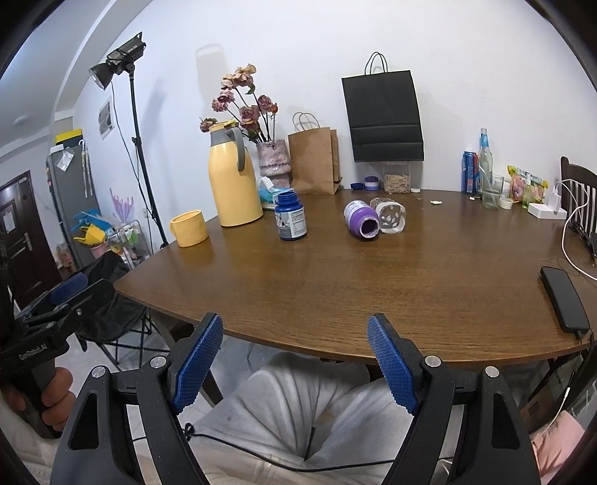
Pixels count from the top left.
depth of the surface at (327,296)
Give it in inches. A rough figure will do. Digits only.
12
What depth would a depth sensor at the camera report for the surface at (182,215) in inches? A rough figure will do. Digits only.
23
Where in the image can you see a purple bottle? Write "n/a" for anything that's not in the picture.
(360,219)
